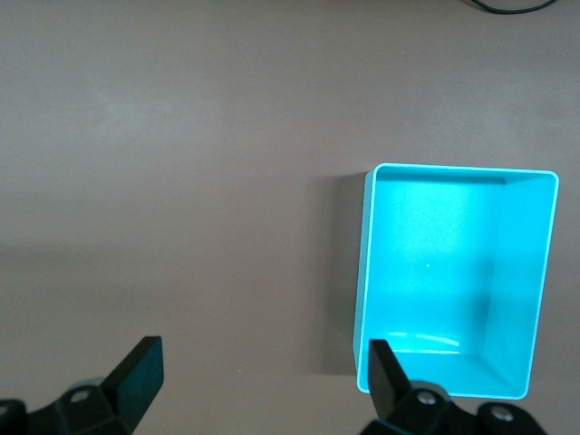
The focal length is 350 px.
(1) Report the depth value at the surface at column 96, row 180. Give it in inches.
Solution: 21.8 inches.
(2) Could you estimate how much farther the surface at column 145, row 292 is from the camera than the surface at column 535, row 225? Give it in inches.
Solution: 4.0 inches.
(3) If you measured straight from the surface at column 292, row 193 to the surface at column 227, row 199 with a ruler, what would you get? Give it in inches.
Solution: 4.1 inches.
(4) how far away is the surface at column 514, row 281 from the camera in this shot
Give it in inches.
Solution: 20.4 inches.
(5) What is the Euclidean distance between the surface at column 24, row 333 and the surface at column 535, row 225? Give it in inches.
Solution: 32.2 inches.
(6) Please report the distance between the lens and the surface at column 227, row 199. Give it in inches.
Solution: 21.9 inches.
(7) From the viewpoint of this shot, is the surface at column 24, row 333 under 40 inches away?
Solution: Yep.
